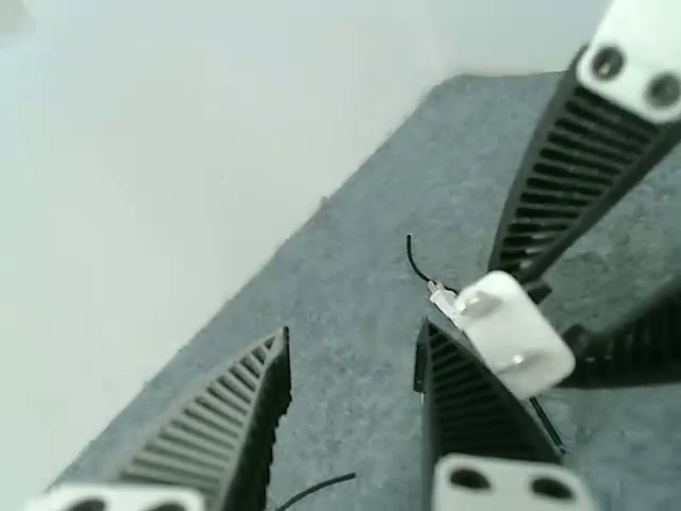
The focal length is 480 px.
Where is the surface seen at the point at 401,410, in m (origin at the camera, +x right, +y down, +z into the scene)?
(0.049, 0.120, 0.375)

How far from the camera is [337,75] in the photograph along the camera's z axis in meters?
0.65

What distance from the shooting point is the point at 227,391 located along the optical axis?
97 mm

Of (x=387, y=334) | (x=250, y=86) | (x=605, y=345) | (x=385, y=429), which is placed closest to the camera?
(x=605, y=345)

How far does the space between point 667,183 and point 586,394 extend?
23.3 centimetres

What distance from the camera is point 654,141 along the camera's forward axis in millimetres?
89

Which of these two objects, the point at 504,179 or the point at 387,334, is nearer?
the point at 387,334

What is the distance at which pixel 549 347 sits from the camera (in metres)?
0.10

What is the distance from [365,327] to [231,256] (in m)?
0.21

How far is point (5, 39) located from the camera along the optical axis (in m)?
0.39

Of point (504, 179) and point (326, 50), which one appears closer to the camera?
point (504, 179)

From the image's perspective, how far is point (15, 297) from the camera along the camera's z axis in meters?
0.43

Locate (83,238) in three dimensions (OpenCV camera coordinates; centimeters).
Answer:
(-24.3, -1.7, 45.9)

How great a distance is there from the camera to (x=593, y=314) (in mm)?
369

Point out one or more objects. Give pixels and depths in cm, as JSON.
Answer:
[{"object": "held plug", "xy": [445, 302], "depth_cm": 42.8}]

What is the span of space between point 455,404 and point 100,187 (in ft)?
1.50

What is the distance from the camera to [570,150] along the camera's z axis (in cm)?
10.2

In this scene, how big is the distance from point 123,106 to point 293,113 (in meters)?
0.21
